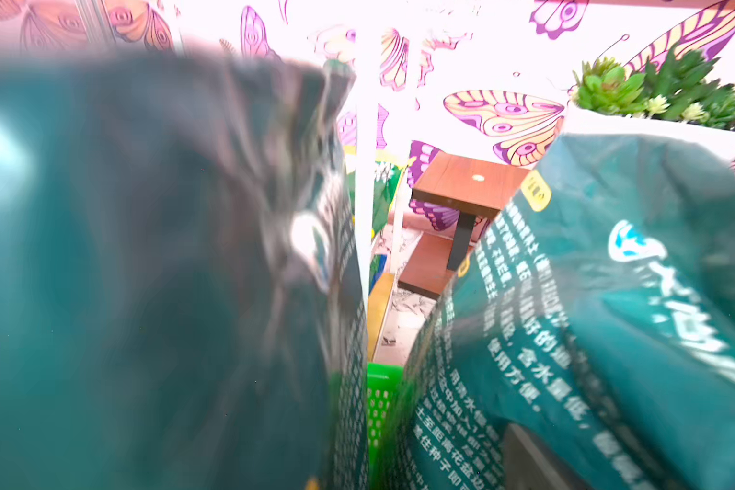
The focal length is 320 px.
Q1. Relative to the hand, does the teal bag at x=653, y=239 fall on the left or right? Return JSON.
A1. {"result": "right"}

